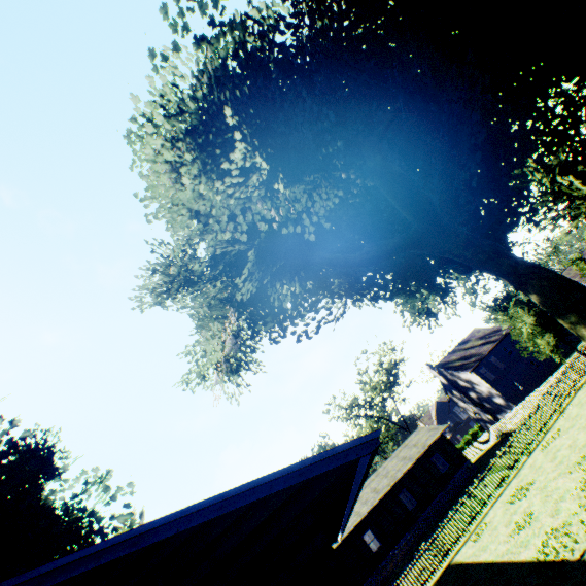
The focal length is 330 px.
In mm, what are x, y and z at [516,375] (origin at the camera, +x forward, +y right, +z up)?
(43999, 30341, -11088)

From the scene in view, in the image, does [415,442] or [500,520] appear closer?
[500,520]

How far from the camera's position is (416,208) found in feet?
63.5

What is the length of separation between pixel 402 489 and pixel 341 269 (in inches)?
939

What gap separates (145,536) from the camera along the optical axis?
13.5 ft

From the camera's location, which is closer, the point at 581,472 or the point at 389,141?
the point at 581,472

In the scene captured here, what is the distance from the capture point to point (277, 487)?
427 centimetres

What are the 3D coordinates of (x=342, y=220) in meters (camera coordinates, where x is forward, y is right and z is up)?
(27.14, 4.15, 6.07)

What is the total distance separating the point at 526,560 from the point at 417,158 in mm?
18758

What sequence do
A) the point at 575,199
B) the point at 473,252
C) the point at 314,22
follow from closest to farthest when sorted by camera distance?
the point at 575,199 < the point at 314,22 < the point at 473,252

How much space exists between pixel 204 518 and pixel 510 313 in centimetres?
2490

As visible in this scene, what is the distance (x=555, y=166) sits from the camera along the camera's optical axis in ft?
33.7

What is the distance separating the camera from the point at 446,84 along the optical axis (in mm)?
17656

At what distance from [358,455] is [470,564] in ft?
52.0

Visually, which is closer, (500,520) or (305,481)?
(305,481)

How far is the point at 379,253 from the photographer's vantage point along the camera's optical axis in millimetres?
22156

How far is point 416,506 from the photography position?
32182 mm

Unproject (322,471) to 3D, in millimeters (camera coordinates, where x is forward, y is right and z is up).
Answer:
(4332, 391, -2285)

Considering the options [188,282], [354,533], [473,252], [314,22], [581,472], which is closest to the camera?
[581,472]

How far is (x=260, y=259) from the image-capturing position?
18852 mm

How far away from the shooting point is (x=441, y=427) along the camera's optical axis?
35668mm

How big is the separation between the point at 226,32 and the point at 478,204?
18.1 m

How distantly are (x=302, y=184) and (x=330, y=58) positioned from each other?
6.88m
